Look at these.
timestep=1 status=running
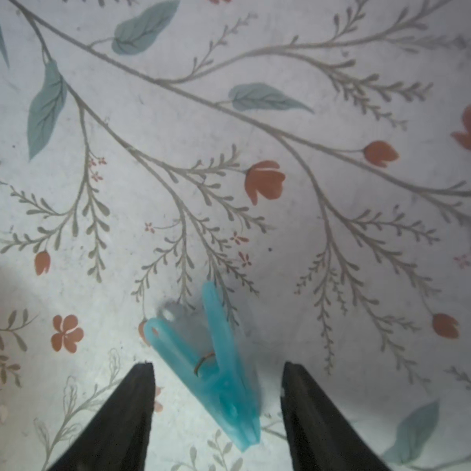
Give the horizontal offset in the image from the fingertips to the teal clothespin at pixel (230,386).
Right 0.5 centimeters
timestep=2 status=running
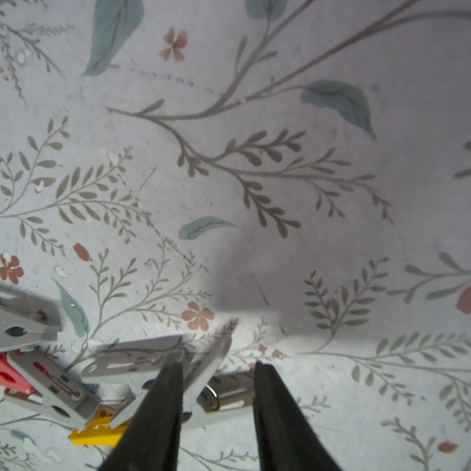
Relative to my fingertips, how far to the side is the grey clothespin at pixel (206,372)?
Left 0.5 centimeters
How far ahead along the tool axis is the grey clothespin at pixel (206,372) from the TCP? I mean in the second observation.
1.4 centimeters
